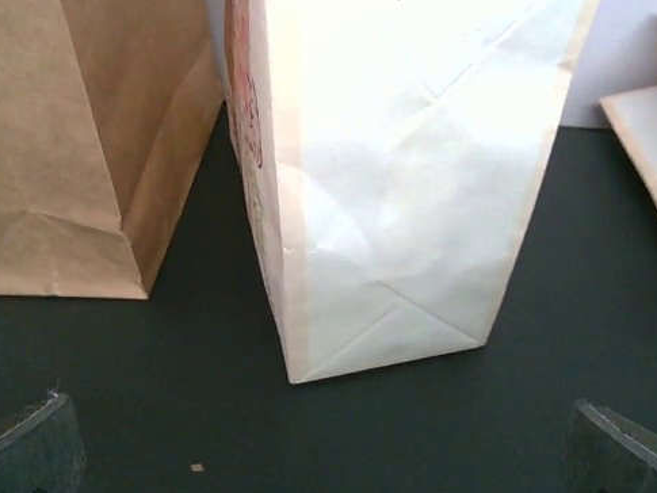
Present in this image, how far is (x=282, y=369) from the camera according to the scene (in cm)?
28.5

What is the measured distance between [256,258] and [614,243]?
0.241m

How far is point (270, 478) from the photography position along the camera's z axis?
0.240 m

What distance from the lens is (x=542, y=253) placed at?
35.2 cm

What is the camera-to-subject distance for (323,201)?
0.202m

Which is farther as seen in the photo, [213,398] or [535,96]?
[213,398]

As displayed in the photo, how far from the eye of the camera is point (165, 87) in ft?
1.132

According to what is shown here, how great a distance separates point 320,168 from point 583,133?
14.37 inches

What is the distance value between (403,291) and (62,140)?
0.579ft

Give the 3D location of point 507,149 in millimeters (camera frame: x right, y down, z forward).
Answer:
(69, -37, 205)

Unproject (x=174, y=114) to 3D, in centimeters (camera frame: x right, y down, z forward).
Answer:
(-10.6, -9.0, 36.3)

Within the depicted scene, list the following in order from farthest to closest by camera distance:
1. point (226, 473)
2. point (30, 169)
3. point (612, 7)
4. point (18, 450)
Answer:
point (612, 7)
point (30, 169)
point (226, 473)
point (18, 450)

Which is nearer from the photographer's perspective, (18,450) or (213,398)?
(18,450)

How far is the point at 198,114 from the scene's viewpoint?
0.424 metres

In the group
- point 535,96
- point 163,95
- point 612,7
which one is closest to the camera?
point 535,96

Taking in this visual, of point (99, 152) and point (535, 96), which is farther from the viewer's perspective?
point (99, 152)

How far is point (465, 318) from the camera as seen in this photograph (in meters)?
0.270

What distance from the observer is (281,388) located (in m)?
0.276

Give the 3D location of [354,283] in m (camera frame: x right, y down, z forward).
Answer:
(0.011, 0.016, 0.234)

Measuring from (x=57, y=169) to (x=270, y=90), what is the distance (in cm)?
14.9

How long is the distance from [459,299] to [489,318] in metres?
0.030

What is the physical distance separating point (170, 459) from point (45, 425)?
181mm

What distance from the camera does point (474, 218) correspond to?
8.87 inches
